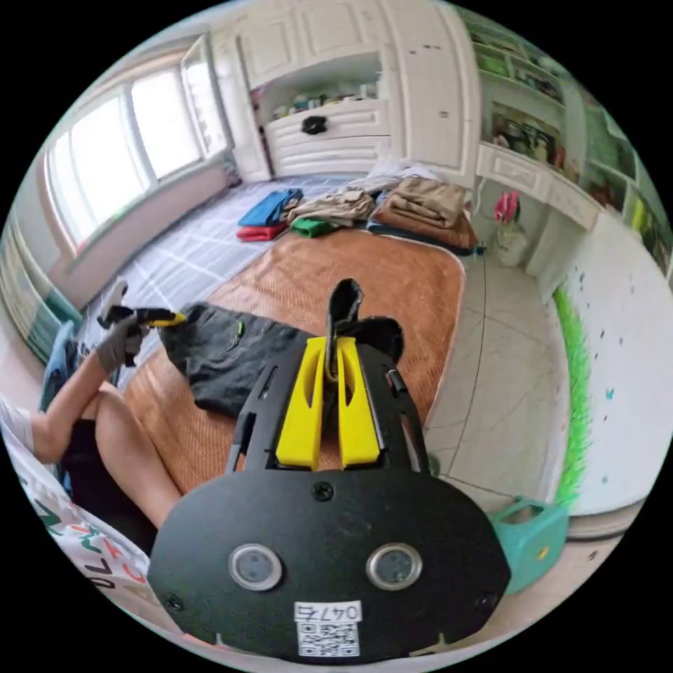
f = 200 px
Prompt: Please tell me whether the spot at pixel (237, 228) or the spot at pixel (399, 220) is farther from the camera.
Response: The spot at pixel (237, 228).

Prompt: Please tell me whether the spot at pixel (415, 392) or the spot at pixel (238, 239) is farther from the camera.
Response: The spot at pixel (238, 239).

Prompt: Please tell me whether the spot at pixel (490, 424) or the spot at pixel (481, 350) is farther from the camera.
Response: The spot at pixel (481, 350).

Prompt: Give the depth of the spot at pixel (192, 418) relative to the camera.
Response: 337 mm.

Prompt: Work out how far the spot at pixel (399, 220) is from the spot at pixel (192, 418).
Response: 833 mm.

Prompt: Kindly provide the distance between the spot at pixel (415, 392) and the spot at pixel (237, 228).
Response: 1172 mm.

